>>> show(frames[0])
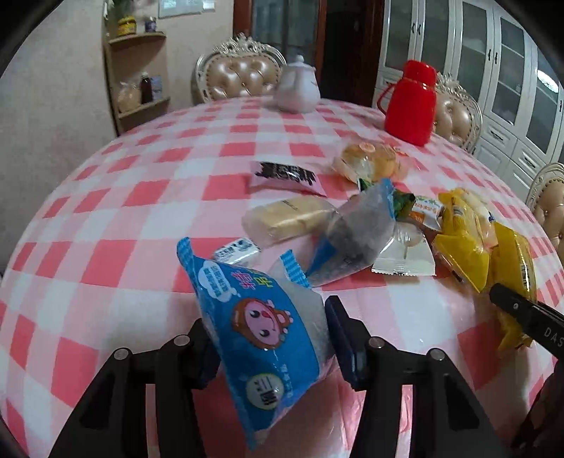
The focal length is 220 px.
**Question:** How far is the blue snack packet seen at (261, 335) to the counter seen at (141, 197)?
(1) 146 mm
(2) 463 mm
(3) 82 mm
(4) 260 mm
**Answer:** (4) 260 mm

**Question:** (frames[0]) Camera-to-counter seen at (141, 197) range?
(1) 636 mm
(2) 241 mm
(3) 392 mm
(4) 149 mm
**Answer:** (2) 241 mm

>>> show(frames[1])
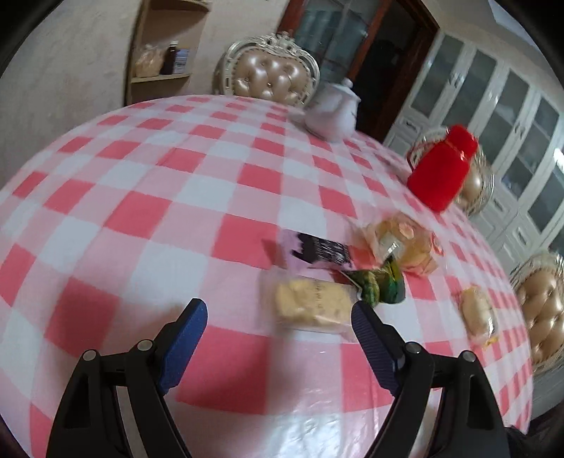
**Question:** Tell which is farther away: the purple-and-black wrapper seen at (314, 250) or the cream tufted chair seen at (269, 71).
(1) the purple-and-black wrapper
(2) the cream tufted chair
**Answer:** (2) the cream tufted chair

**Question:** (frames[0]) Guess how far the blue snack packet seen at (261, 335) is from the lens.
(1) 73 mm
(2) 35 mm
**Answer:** (1) 73 mm

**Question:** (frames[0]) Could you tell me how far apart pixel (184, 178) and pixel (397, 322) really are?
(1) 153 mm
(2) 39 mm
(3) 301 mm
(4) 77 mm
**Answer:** (3) 301 mm

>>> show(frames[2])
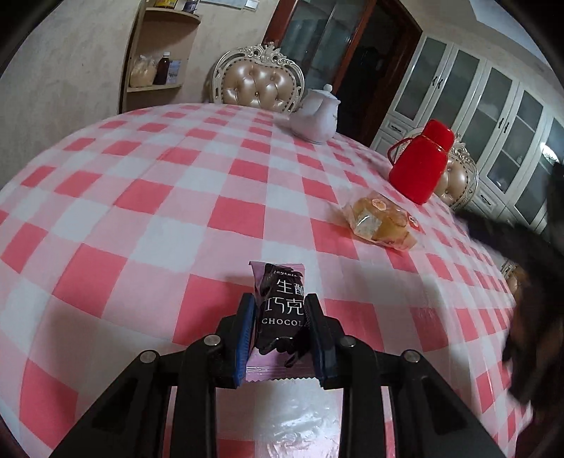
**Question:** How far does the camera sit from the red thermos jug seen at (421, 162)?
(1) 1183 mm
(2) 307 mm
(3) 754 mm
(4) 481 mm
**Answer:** (4) 481 mm

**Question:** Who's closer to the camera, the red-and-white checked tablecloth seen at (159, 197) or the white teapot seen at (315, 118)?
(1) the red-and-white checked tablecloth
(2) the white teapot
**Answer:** (1) the red-and-white checked tablecloth

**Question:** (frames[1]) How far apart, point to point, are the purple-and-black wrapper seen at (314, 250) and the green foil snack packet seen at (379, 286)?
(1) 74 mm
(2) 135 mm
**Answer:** (1) 74 mm

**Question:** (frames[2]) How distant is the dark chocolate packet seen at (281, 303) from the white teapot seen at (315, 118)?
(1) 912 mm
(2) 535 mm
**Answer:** (2) 535 mm

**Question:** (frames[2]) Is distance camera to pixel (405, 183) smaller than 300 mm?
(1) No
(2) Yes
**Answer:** (1) No

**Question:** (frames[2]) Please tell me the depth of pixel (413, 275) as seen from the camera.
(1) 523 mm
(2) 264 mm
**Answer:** (2) 264 mm

